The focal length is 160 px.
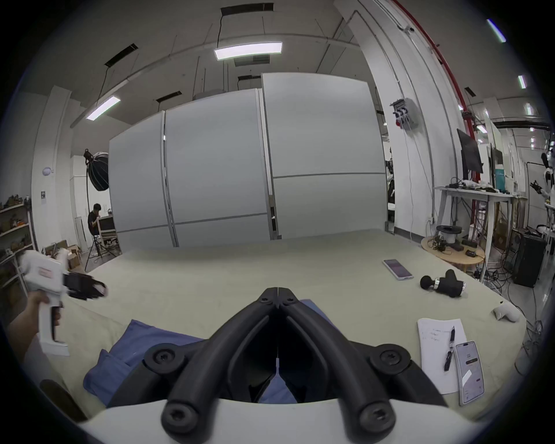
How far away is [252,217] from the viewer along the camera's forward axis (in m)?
1.461

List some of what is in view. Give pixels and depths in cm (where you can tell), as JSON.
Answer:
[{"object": "phone", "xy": [398, 268], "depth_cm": 51.9}, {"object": "black massage gun", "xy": [443, 284]}, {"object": "shirt", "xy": [141, 339]}, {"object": "person", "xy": [94, 222]}]

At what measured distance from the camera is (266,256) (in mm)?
819

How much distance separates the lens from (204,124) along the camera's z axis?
1277 millimetres

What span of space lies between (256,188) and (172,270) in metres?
0.964

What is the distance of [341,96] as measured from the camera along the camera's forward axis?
127.1cm

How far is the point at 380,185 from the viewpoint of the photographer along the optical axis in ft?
4.785

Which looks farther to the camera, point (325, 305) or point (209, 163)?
point (209, 163)

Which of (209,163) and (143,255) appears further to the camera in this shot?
(209,163)

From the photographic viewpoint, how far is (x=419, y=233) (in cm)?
161.2

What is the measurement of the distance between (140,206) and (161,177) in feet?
1.380

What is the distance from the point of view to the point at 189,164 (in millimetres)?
1340

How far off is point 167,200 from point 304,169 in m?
1.344

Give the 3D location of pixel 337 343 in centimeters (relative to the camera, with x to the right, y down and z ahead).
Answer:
(2.9, 5.8, 6.2)

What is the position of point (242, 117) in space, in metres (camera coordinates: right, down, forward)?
(-0.315, -0.959, 1.288)

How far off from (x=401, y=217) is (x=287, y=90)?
2.209 meters

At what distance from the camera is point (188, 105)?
1219 mm
